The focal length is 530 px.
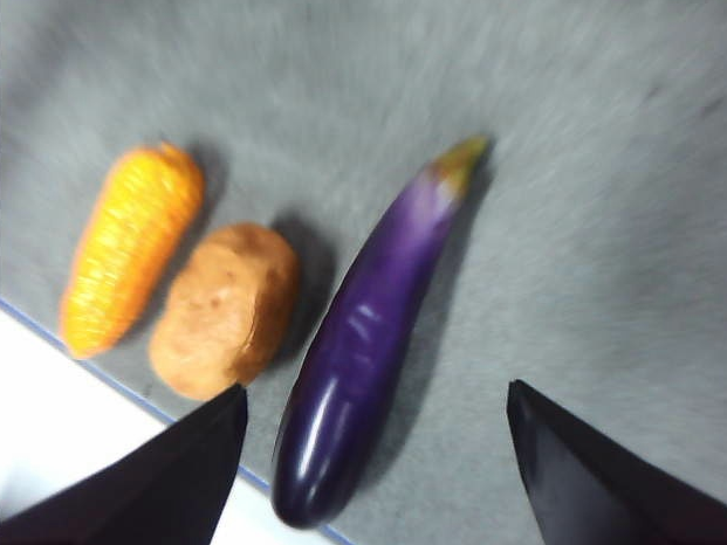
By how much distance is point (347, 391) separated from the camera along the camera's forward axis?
0.743 feet

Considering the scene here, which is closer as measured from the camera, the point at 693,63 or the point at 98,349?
the point at 693,63

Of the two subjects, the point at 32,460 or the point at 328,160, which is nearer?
the point at 328,160

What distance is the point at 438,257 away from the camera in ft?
0.801

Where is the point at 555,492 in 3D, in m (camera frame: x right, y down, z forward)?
(0.034, 0.040, 0.094)

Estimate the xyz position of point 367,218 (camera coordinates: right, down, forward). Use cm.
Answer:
(0.2, -2.9, 28.3)

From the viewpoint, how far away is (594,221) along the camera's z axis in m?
0.238

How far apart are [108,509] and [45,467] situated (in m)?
0.351

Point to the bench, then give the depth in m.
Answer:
(602, 170), 0.239 m

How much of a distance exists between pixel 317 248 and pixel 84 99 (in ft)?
0.720

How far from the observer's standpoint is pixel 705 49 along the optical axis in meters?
0.227

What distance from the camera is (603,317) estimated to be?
232 millimetres

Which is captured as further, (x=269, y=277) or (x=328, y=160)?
(x=328, y=160)

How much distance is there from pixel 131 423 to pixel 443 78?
275mm

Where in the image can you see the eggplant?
[362,346]

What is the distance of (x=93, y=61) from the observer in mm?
380

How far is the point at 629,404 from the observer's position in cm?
22.5

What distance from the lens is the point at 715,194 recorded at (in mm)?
220

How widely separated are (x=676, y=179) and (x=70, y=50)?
40.4 centimetres
